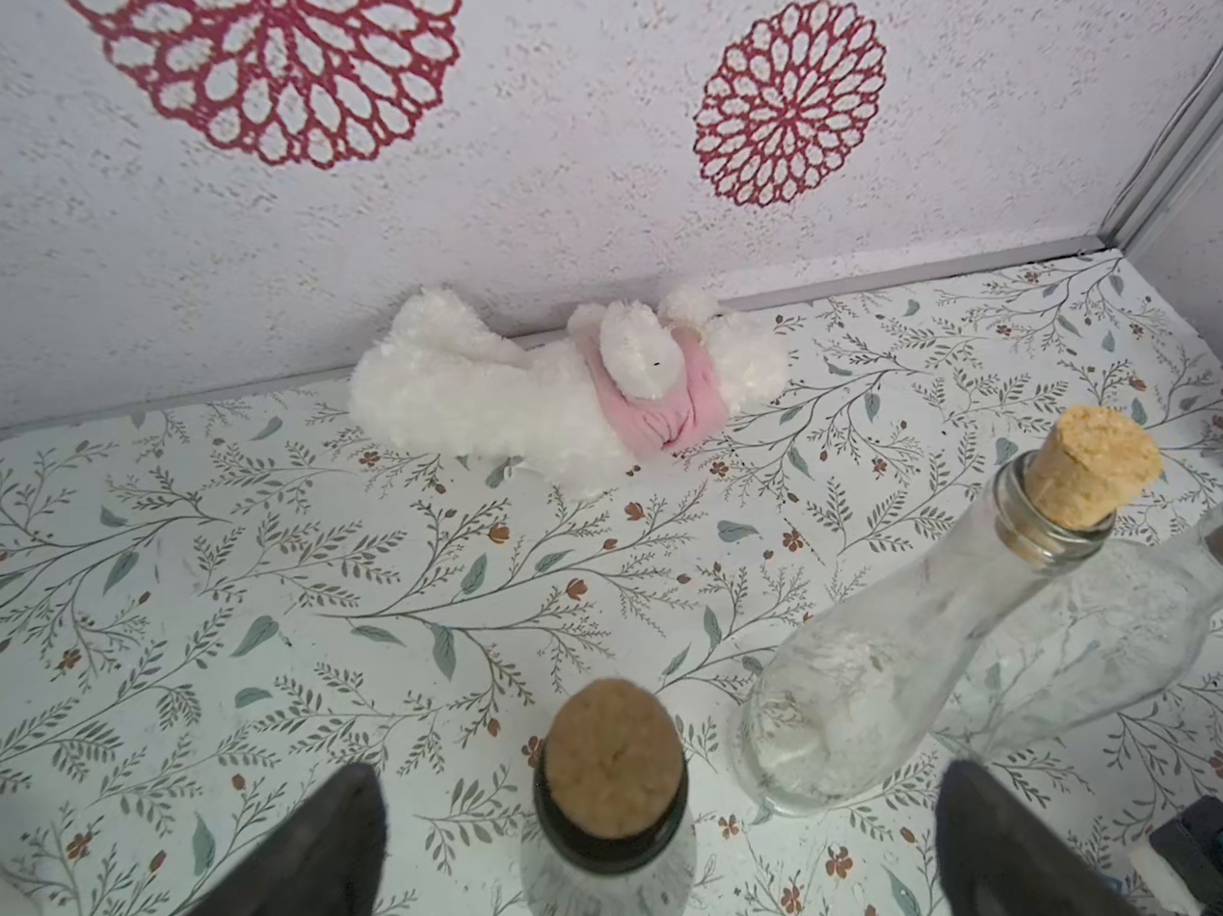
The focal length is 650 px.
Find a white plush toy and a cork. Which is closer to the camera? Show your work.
White plush toy: at (589, 403), depth ≈ 43.8 cm
Cork: at (1096, 463), depth ≈ 15.0 cm
Compare the depths: 15.0 < 43.8
Closer: cork
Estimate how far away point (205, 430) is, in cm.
52.2
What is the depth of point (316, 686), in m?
0.42
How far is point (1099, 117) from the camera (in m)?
0.64
